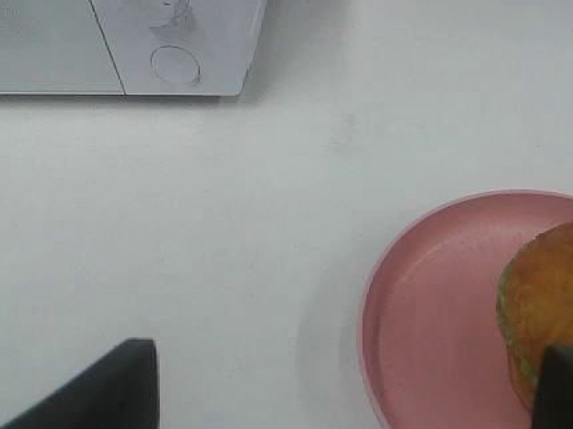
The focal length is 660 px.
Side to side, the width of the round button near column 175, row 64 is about 4 cm.
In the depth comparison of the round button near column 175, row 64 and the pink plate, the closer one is the pink plate.
